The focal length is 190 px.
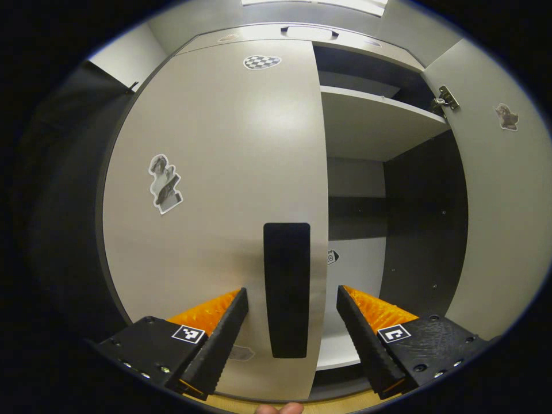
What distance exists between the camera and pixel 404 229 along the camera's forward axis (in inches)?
13.09

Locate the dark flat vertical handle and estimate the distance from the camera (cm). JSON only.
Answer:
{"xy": [287, 290], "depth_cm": 11.1}

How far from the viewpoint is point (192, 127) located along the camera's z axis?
0.15 metres

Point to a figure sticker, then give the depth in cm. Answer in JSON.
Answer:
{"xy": [165, 184], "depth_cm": 14.8}

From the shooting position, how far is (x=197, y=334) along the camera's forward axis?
0.213 ft

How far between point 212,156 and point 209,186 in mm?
31

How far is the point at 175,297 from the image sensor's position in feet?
0.46

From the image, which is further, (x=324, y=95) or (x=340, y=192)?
(x=340, y=192)

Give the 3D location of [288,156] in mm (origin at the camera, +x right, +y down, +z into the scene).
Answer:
(10, -48, 149)

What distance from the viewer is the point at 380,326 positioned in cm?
6.7

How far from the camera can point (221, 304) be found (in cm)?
11.4

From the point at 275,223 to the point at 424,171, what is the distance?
330mm

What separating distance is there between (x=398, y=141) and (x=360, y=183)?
0.546 feet

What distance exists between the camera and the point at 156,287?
14.0 centimetres

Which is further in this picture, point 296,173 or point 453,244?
point 453,244

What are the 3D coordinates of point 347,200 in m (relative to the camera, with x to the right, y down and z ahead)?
(0.171, -0.017, 0.420)

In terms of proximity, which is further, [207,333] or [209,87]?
[209,87]

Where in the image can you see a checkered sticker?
(261, 61)

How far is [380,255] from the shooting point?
1.341ft

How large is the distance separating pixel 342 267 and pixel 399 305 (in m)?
0.19
